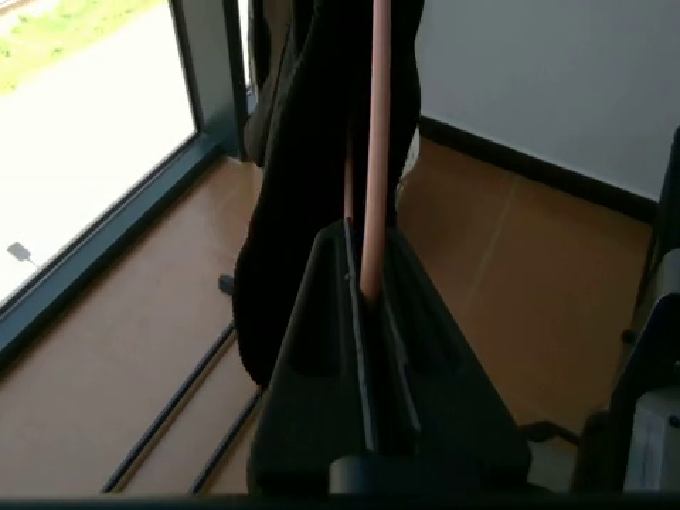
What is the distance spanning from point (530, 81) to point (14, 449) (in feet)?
5.557

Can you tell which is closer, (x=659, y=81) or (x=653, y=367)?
(x=653, y=367)

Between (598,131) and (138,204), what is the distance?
56.59 inches

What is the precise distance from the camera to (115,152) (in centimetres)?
134.4

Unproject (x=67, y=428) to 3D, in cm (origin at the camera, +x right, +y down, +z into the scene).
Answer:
(-65.5, 41.7, 106.4)

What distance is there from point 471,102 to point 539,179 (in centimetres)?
36.1

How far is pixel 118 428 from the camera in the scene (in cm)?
107.1

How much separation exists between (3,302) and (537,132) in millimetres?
1658

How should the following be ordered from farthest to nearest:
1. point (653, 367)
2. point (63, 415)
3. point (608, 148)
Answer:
point (608, 148) → point (63, 415) → point (653, 367)

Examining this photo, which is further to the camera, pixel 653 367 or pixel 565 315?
pixel 565 315

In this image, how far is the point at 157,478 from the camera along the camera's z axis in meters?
1.015

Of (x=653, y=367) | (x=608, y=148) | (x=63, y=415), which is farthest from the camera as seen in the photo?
(x=608, y=148)

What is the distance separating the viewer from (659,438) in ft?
1.027

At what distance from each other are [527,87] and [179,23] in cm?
104.9

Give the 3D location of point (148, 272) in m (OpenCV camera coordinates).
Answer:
(-0.569, 0.052, 1.331)

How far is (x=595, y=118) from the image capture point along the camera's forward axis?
1382mm

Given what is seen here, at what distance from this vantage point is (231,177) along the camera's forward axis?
62.34 inches

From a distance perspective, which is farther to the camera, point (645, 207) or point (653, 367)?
point (645, 207)

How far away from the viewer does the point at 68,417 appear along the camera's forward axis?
1079 millimetres

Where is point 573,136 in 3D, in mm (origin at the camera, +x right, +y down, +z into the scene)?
(731, -372, 1455)

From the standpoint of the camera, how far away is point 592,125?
4.594ft

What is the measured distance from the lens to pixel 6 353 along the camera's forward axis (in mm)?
1134

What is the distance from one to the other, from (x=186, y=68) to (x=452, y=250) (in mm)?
999
